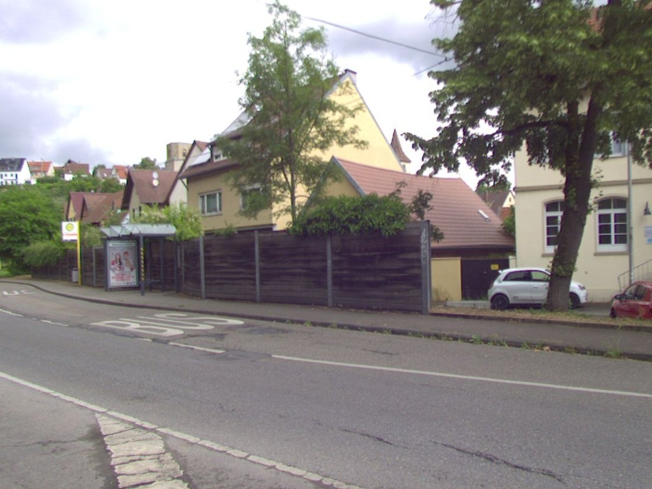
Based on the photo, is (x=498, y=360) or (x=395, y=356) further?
(x=395, y=356)

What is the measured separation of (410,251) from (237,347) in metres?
4.88

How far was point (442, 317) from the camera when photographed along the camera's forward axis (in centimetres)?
1279

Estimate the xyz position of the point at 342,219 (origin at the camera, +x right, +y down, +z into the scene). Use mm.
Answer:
(404, -598, 14595)

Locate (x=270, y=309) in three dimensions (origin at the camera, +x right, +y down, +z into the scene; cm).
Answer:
(-148, 168, 1569)

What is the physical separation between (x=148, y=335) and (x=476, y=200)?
96.7 ft

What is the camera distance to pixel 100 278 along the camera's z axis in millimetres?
29171

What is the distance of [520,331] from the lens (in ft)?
34.4

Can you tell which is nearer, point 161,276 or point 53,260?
point 161,276

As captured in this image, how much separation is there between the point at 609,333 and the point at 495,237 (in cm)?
2526

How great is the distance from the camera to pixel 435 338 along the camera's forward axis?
413 inches

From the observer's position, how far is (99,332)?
44.6 feet

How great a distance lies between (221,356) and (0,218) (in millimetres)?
44787

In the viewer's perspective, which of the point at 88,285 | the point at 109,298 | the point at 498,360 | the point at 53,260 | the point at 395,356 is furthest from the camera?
the point at 53,260

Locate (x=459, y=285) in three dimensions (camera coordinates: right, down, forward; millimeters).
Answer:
(5830, 1757, 25957)

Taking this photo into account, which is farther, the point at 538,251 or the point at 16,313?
the point at 538,251

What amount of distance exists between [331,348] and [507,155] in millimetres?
7345

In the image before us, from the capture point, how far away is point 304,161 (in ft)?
58.5

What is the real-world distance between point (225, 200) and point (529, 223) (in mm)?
18491

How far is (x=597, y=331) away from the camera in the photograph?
10.1m

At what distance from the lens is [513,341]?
9607mm

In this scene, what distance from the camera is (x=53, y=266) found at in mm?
39712

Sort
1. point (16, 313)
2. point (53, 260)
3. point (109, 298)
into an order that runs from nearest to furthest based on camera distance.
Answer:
point (16, 313), point (109, 298), point (53, 260)
